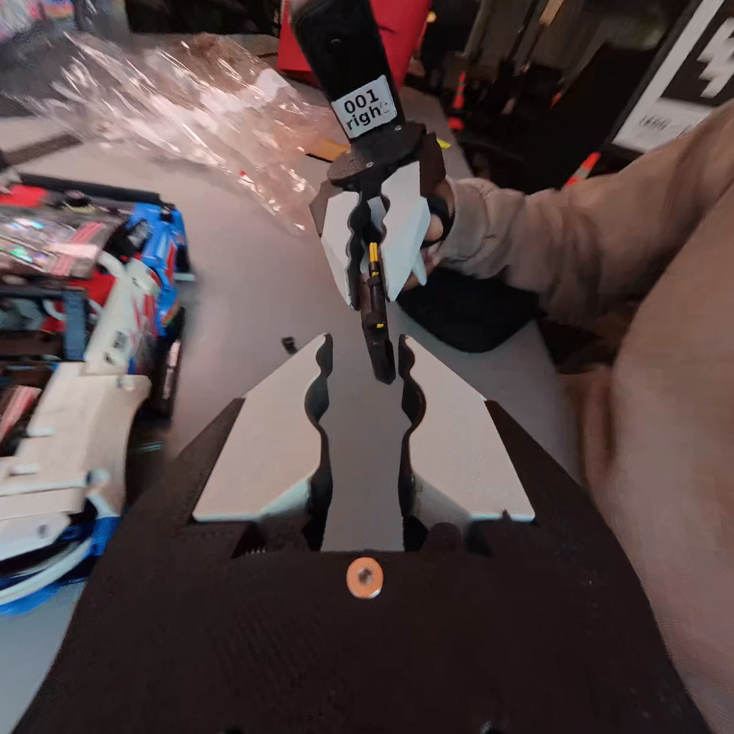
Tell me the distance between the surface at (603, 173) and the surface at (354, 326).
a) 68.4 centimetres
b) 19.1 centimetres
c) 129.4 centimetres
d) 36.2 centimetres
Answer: a)
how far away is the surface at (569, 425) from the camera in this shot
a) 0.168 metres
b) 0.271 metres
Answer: b)
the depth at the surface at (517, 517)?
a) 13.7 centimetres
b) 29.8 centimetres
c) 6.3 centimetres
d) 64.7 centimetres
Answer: c)
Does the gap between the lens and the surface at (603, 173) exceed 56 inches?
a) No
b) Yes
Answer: a)
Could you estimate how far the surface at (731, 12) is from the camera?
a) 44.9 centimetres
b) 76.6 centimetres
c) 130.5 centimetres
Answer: a)
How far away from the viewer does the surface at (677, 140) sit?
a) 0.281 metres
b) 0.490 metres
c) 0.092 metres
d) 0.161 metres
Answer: a)
